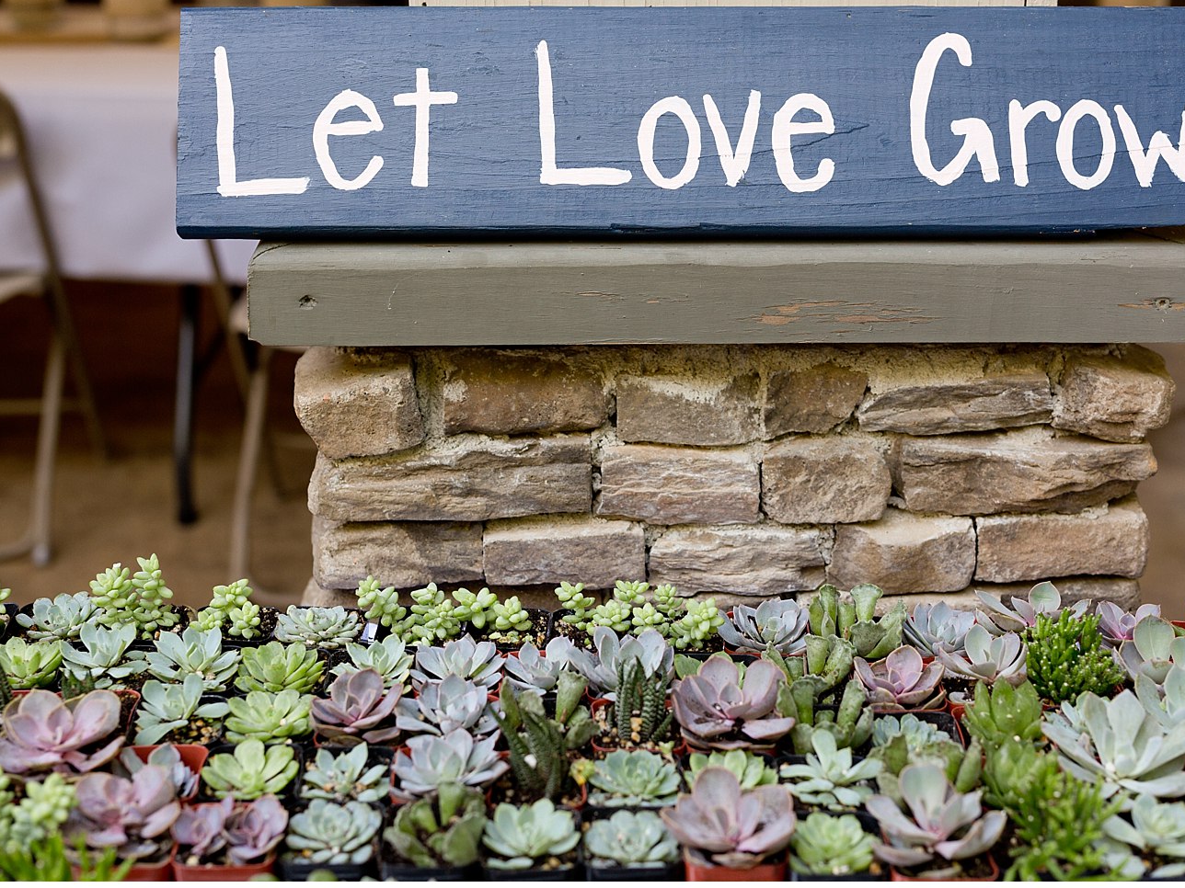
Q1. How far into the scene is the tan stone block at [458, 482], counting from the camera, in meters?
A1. 1.115 m

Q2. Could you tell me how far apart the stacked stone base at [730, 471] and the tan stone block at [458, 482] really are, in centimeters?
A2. 16.1 cm

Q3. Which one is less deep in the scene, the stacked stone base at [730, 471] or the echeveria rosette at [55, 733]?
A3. the echeveria rosette

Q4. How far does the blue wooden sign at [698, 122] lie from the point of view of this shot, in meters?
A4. 1.048 m

